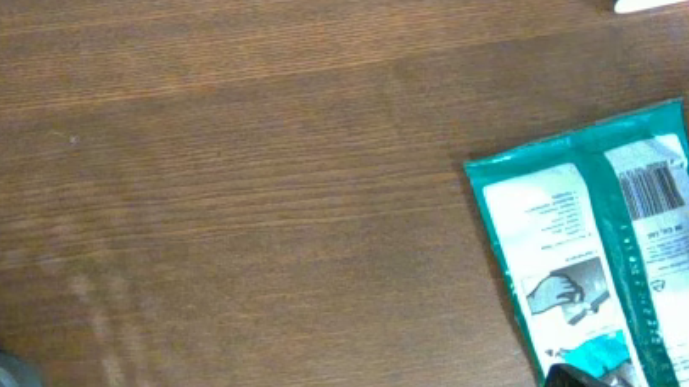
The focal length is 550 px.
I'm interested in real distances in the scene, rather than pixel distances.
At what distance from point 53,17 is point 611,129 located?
15.40 inches

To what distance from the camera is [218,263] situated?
37.0 cm

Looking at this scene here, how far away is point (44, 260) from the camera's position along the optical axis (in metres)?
0.36

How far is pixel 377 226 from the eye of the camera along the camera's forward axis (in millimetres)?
378

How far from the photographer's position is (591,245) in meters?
0.37

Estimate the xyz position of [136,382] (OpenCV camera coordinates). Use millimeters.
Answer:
(-143, 131, 361)

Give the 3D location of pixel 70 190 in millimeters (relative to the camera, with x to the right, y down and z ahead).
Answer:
(-193, -2, 366)

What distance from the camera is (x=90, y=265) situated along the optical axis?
14.34 inches

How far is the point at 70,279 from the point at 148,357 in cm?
7.8

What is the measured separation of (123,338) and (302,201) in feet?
0.51

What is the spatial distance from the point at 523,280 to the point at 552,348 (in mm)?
47

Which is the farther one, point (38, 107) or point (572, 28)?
point (572, 28)

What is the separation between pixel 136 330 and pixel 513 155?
280 millimetres

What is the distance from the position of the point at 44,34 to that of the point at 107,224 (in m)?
0.14

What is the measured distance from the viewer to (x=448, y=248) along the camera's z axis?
38.0 centimetres

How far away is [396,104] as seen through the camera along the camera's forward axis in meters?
0.38

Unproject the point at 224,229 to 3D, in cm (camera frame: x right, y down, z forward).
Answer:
(-8.3, 2.5, 37.1)

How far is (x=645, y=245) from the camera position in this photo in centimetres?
37.4

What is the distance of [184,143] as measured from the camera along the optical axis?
0.37 m
